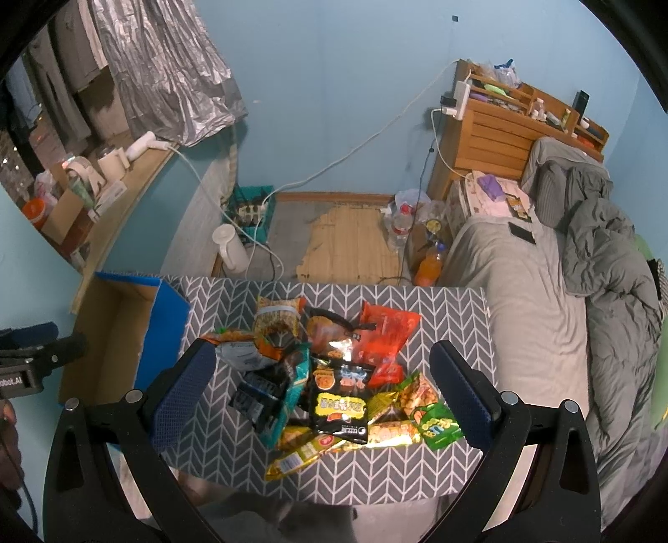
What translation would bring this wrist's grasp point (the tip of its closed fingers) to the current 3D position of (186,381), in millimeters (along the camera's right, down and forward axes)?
(-51, 4, -50)

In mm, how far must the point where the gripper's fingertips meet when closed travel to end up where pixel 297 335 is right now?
280

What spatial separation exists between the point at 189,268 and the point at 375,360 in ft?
3.224

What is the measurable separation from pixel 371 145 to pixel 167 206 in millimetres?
1014

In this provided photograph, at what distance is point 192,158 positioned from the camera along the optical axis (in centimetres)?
98.2

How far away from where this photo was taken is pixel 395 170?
1332 millimetres

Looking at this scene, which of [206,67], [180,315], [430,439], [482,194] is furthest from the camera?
[482,194]

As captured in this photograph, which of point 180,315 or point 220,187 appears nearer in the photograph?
point 180,315

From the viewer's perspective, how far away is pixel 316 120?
1.111m

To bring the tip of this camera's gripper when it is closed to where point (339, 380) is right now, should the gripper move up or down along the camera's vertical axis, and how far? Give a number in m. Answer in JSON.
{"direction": "down", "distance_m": 0.101}

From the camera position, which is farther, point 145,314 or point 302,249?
point 302,249

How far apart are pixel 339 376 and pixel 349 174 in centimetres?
128.5

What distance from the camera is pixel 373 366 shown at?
1.088 feet

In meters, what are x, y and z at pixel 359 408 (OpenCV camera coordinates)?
(0.046, 0.172, 0.286)

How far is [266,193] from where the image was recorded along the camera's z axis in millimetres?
1494

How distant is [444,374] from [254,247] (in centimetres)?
133.3

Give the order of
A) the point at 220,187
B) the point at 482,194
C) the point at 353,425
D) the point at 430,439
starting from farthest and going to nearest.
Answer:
the point at 220,187, the point at 482,194, the point at 430,439, the point at 353,425

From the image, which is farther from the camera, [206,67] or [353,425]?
[206,67]

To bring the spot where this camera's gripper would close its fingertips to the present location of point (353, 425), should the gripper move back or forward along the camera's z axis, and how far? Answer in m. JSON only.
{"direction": "forward", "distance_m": 0.146}

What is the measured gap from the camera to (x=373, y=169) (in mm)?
1342

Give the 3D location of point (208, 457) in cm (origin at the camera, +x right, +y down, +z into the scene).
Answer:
(-18.8, 30.9, 31.2)

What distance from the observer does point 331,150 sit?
1263 millimetres

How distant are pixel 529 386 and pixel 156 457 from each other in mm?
887

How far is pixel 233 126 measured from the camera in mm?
1065

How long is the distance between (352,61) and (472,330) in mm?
1107

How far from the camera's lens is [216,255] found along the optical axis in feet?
4.372

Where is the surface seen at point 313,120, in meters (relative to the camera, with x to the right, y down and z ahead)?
(-0.044, -0.734, 1.115)
